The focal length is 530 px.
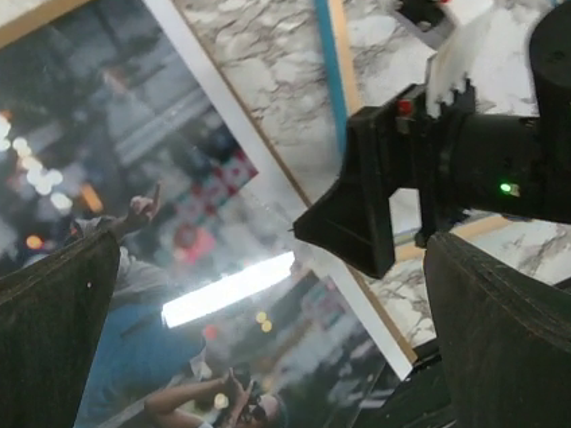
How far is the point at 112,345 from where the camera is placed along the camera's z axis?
36.1cm

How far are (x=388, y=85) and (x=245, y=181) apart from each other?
0.166 meters

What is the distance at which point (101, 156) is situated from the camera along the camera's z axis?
0.352 metres

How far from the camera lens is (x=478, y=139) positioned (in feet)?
0.925

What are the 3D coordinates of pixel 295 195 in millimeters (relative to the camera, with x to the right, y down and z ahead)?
(8, -15, 421)

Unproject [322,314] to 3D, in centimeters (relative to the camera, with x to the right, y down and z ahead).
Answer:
(3.0, 8.1, 43.6)

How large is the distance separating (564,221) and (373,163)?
10.2 cm

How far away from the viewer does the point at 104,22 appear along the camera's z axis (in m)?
0.349

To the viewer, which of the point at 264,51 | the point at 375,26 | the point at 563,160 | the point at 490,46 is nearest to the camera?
the point at 563,160

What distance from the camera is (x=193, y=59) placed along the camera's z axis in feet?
1.237

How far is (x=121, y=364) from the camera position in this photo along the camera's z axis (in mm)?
365

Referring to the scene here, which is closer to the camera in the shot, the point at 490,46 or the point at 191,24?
the point at 191,24

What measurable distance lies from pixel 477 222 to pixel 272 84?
0.254 meters

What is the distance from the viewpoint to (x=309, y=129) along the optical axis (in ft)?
1.411

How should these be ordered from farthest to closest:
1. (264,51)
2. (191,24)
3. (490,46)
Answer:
(490,46) > (264,51) > (191,24)

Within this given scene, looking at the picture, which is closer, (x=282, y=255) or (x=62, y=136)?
(x=62, y=136)

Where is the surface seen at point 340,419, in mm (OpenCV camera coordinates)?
(45, 170, 446)

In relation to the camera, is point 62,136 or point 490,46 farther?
point 490,46

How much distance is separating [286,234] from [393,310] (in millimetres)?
133

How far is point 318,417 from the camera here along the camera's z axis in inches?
17.19

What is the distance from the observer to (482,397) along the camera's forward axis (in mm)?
107

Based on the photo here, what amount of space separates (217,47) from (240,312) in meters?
0.200

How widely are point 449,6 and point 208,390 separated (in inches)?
11.95
